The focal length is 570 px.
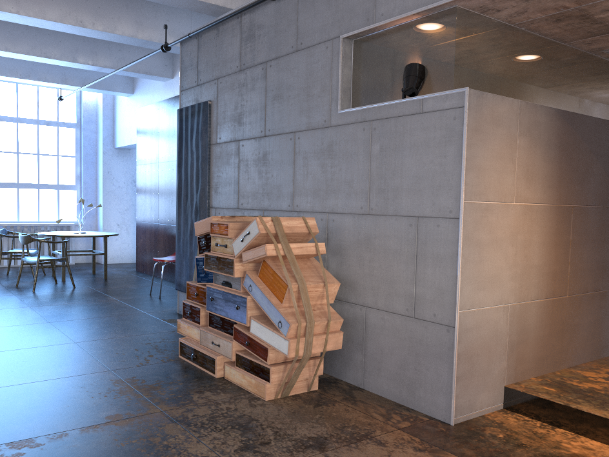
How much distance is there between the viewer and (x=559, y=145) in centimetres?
417

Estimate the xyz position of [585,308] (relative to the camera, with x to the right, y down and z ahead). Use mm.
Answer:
(2269, 643, 4520)

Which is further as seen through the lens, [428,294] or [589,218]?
[589,218]

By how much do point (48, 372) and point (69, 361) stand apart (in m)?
0.33

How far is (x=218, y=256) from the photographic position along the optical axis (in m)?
4.56

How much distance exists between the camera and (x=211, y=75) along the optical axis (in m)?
6.36

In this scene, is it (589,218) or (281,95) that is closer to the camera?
(589,218)

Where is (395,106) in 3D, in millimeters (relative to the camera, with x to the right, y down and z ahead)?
(645, -858, 4040)

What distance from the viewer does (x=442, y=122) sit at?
12.1 feet

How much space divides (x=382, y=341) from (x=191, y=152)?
3.62 metres

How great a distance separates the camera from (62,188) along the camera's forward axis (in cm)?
1240

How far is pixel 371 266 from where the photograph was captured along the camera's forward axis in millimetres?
4250

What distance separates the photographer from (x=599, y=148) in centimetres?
450

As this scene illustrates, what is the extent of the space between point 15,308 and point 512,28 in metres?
6.48

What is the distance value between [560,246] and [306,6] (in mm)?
2866

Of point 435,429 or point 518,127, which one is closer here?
point 435,429

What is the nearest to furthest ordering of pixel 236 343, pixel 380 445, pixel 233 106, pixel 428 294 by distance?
1. pixel 380 445
2. pixel 428 294
3. pixel 236 343
4. pixel 233 106

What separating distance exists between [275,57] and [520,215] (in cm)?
269

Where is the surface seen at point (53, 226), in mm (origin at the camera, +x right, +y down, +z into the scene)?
(-5186, -29, 11997)

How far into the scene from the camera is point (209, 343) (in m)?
4.74

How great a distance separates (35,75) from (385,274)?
884 centimetres

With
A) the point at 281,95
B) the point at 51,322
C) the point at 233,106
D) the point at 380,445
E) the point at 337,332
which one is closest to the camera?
the point at 380,445

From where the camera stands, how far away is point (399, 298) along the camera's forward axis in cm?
401
